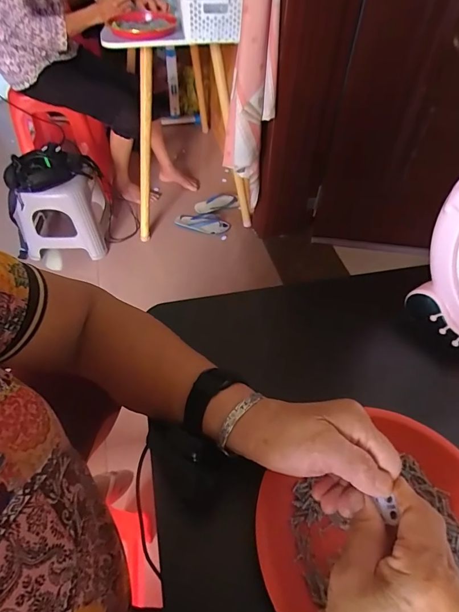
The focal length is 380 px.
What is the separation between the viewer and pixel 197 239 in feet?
5.87

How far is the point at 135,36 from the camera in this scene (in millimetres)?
1138

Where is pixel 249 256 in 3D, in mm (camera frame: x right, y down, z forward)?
(88, -221, 1705)

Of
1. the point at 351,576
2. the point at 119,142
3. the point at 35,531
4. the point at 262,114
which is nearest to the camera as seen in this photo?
the point at 351,576

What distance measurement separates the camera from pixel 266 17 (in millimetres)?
1013

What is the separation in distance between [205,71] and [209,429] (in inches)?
95.50

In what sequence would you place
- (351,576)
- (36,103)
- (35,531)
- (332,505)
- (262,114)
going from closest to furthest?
(351,576) → (35,531) → (332,505) → (262,114) → (36,103)

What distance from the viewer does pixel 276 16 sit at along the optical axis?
3.353 feet

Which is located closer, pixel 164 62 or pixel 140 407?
pixel 140 407

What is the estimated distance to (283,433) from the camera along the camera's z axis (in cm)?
26.1

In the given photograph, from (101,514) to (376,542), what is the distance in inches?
10.03

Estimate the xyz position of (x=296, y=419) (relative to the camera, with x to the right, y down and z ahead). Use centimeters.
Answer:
(4.7, 7.9, 26.5)

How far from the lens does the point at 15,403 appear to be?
27.9cm

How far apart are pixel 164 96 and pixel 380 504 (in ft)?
8.02

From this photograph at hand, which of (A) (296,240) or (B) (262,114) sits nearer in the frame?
(B) (262,114)

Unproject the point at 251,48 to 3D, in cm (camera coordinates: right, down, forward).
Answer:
(6.5, -74.0, 109.1)

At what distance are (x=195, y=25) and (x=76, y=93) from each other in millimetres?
585

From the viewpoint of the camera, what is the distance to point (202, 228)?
170.3 cm

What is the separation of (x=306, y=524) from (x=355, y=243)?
4.951 feet

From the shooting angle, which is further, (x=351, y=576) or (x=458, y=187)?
(x=458, y=187)

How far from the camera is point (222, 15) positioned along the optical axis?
1.09 metres

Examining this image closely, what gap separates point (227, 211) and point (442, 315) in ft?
4.68

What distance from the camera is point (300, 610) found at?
0.886ft
